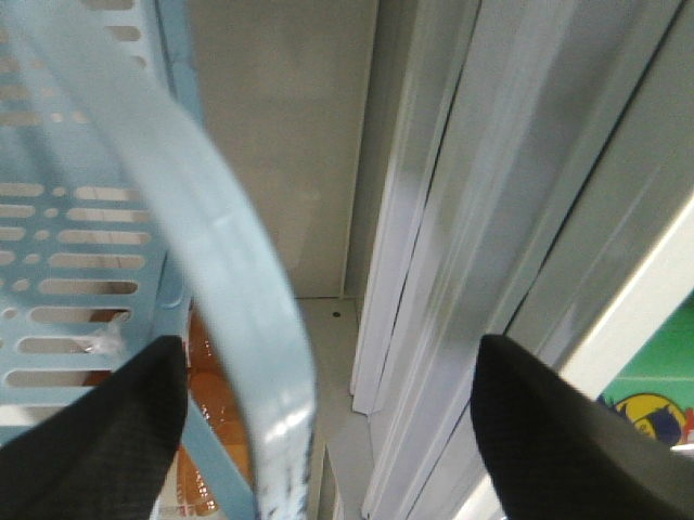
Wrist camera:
In this image, should the gripper shift left or right to narrow the gap between itself and the basket handle at (201, 208)?
Answer: left
which way from the light blue basket at (121, 200) are the jaws in the image, right or left?
Answer: right
compared to the light blue basket at (121, 200), is the basket handle at (201, 208) farther from or closer to the camera?
Answer: closer
For the gripper to back away from the basket handle at (201, 208), is the correct image-space direction up or down?
Answer: down
